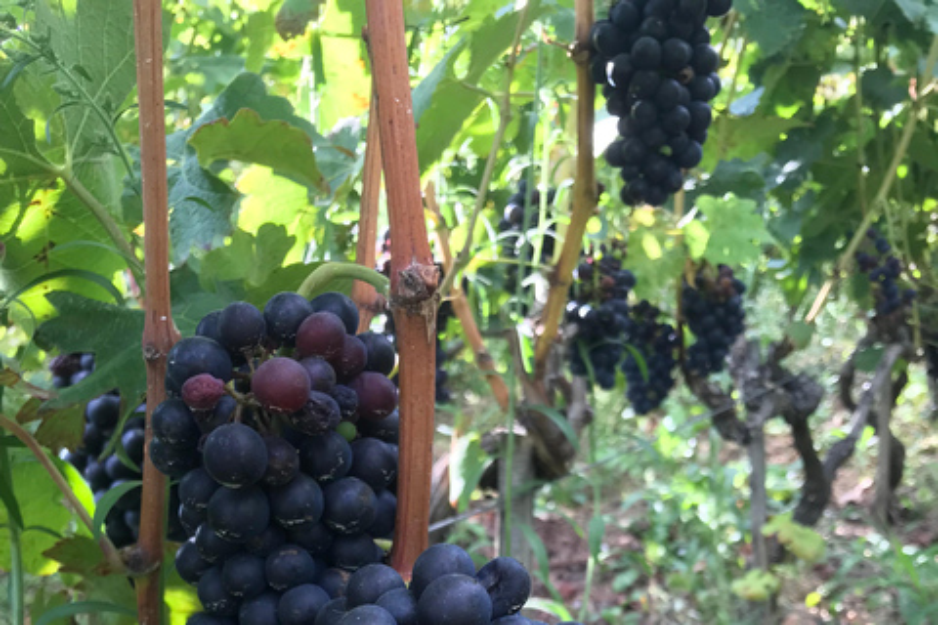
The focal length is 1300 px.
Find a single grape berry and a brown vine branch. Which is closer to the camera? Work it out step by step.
Single grape berry: at (235, 456), depth ≈ 33.0 cm
Brown vine branch: at (368, 223), depth ≈ 43.5 cm
Depths: 33.0 < 43.5
Closer to the camera: single grape berry
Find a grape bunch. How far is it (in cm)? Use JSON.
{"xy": [112, 461], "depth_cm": 47.0}
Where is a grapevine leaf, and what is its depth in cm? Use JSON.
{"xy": [258, 145], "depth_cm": 45.3}
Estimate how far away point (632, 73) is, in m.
0.582
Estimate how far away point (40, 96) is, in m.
0.452
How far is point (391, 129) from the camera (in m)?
0.352
